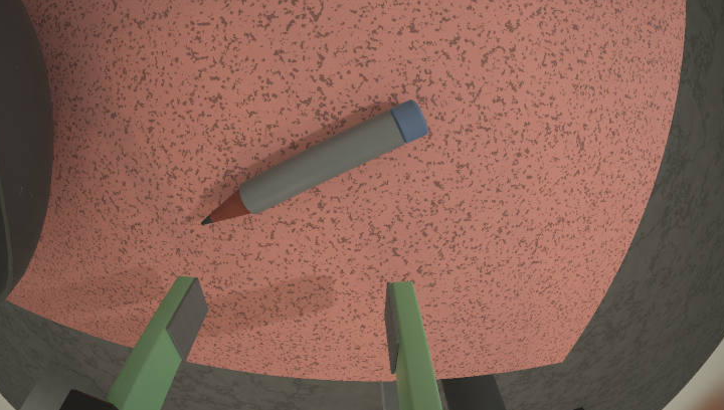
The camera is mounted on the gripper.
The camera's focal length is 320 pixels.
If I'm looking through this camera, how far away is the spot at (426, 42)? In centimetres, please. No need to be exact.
The spot at (426, 42) sits about 11 cm away.
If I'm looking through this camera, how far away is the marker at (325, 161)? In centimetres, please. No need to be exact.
Close to 11 cm.
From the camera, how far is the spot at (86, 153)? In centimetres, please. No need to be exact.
Looks like 12 cm.
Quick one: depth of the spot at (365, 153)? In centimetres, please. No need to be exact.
11 cm, roughly.
